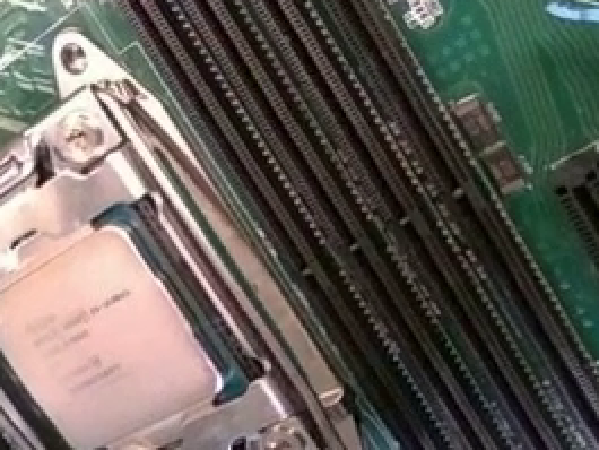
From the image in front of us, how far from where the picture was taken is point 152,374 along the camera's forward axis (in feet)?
0.564

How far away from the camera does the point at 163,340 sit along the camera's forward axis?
0.552 feet

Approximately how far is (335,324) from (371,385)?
1.3 cm

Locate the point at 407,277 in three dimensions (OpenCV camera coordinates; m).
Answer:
(0.019, 0.009, 0.154)

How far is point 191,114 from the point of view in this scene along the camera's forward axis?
0.513ft

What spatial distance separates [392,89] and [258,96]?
2.3cm

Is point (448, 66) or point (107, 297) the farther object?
point (107, 297)

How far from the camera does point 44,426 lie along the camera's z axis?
0.621 feet

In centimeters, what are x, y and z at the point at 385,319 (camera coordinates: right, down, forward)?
(1.5, 1.7, 15.7)

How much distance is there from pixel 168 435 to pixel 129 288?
0.033 meters

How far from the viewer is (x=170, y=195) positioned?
16.1 centimetres

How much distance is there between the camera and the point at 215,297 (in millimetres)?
165

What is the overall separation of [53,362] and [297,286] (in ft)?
0.180

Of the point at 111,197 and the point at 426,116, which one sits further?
the point at 111,197

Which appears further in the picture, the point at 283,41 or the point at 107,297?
the point at 107,297

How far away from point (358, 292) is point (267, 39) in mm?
46

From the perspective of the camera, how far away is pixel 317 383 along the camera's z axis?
168 millimetres

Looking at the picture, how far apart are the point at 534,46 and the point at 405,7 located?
0.021 m

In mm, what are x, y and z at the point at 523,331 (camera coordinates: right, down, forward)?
(38, 18, 151)

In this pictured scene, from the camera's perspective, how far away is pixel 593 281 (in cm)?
14.7

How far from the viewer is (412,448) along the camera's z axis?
164mm
